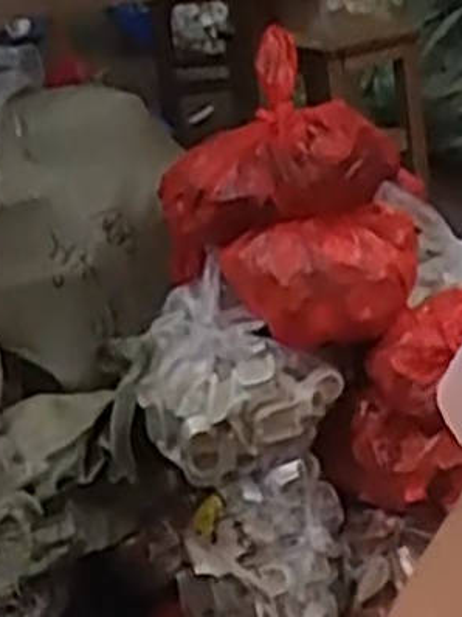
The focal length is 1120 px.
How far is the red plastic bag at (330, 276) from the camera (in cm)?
126.3
